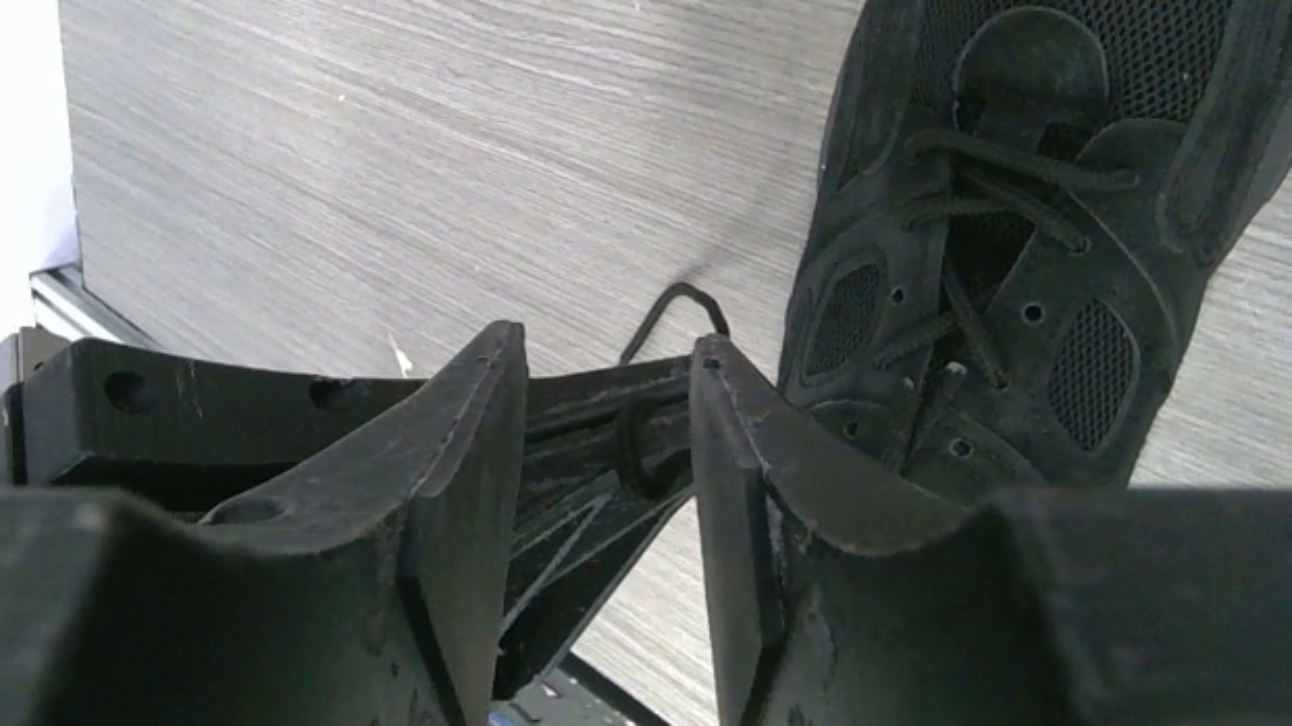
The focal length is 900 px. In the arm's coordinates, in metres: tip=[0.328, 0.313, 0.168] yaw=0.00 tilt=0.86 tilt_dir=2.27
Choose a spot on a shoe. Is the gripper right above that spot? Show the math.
Shoe: pixel (1099, 38)
Going straight down, the gripper lands at: (823, 235)
Gap right in the image ~ 0.055 m
Gap up in the image ~ 0.049 m
Image right, in the arm's axes = (cos(yaw), sin(yaw)) = (cos(0.00), sin(0.00)) = (1.000, 0.000)
Image up, in the arm's axes = (-sin(yaw), cos(yaw)) = (0.000, 1.000)
Move = gap right * image right + gap up * image up = 0.055 * (1.000, 0.000) + 0.049 * (0.000, 1.000) = (0.055, 0.049) m
New position = tip + move = (0.328, 0.313) + (0.055, 0.049) = (0.383, 0.362) m
Distance to move = sqrt(0.055**2 + 0.049**2) = 0.074 m
Lined up (within 0.02 m)? 0.074 >= 0.02, so no
